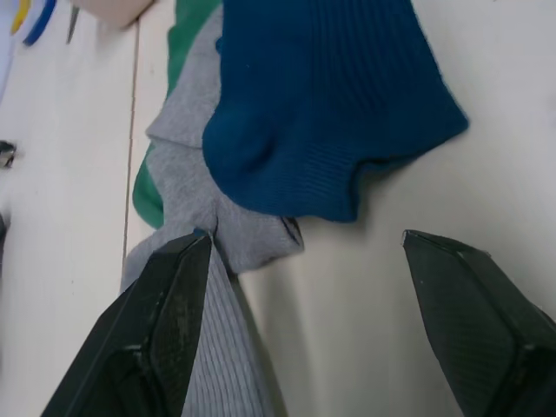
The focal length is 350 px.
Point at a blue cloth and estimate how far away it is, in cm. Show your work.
Pixel: (334, 91)
Endpoints: (215, 110), (460, 110)
Apparent size = 460 - 215 = 245 px
True size ≈ 9.1 cm
Depth = focal length · true size / apparent size = 350 · 9.1 / 245 = 13.0 cm
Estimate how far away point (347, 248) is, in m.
0.12
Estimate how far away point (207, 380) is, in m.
0.13
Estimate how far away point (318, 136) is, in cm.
12.2
